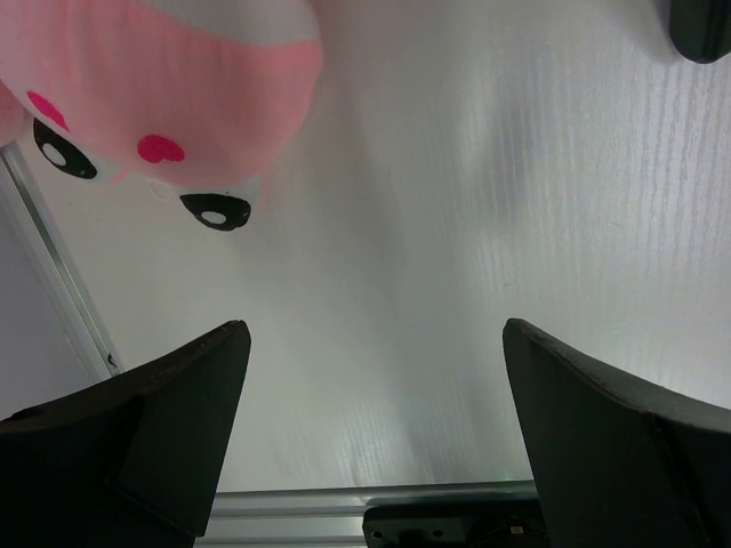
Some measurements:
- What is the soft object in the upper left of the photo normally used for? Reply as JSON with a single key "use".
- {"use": "playing with or cuddling"}
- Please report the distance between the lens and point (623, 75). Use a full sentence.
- Point (623, 75) sits 0.178 m from the camera.
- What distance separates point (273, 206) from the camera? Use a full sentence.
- The depth at point (273, 206) is 0.218 m.
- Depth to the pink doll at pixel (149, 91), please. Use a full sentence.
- In camera coordinates, the pink doll at pixel (149, 91) has a depth of 0.130 m.
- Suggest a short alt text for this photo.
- Plush toy near a robot gripper
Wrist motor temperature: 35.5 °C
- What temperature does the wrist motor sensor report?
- 35.5 °C
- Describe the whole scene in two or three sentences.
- A pink and white plush toy with black and white eyes lies on a pale, faintly grained surface with a metal frame along its edges. Two dark gripper fingers reach in from the bottom corners. Part of a black object shows in the top right corner.
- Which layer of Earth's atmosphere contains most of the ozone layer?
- The stratosphere
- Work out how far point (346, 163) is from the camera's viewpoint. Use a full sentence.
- By my estimate, point (346, 163) is 0.206 m from the camera.
